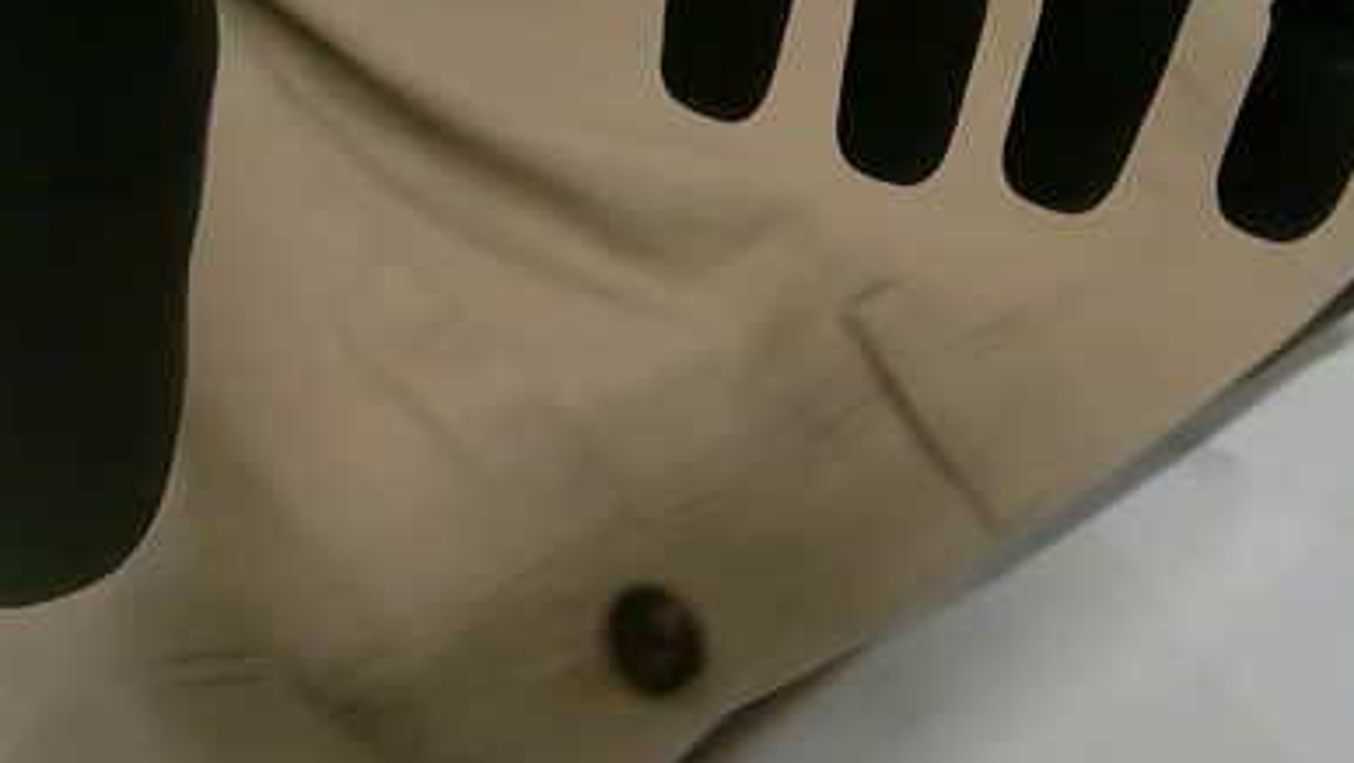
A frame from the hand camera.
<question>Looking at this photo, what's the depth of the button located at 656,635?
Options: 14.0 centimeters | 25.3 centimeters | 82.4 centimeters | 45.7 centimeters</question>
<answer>25.3 centimeters</answer>
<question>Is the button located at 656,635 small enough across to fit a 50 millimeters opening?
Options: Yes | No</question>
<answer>Yes</answer>
